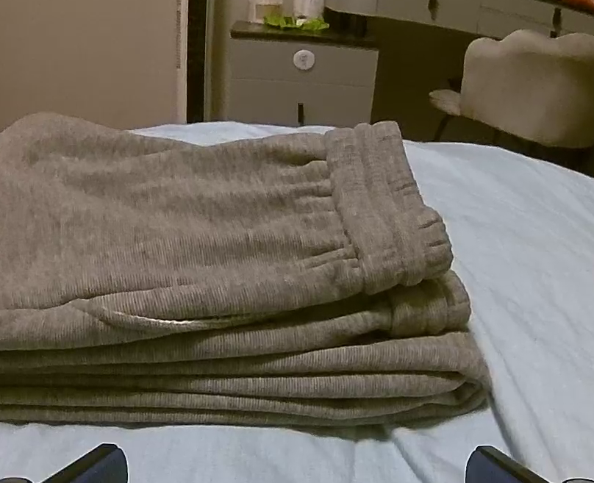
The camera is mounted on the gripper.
<question>Where along the depth axis is the surface at (190, 129), counting from the camera? Tell me briefly.</question>
<answer>Maybe 0.63 metres.</answer>
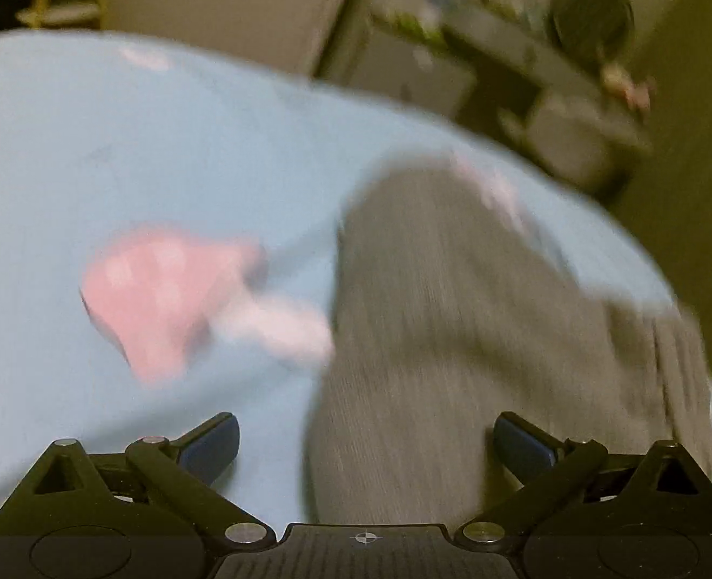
<question>Where along the depth axis is the surface at (201, 291), counting from the camera? Tell me briefly.</question>
<answer>Maybe 0.22 metres.</answer>
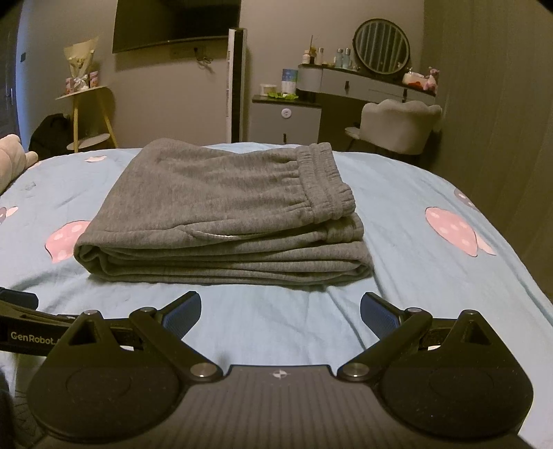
<question>Where along the depth axis is the surface at (302, 129), counting from the camera? Tell me briefly.</question>
<answer>Maybe 1.39 metres.</answer>
